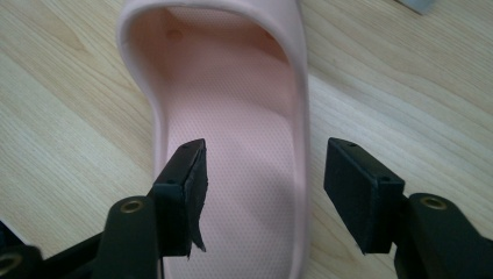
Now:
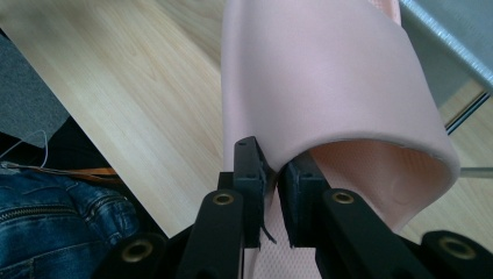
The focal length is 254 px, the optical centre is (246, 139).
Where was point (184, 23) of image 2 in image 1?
out of view
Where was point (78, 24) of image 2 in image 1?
out of view
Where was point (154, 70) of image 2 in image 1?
out of view
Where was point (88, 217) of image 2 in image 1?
out of view
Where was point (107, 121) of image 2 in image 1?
out of view
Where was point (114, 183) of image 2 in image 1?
out of view
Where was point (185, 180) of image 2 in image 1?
[27, 104]
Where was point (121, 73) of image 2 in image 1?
out of view
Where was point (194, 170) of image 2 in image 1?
[44, 83]
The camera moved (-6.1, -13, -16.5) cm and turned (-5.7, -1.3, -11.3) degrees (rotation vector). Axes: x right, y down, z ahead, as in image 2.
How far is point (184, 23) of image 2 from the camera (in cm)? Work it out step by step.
In image 1: out of view, so can't triangulate
Estimated depth ~ 37.2 cm
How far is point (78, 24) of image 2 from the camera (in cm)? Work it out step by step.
In image 1: out of view, so can't triangulate
Estimated depth ~ 37.7 cm
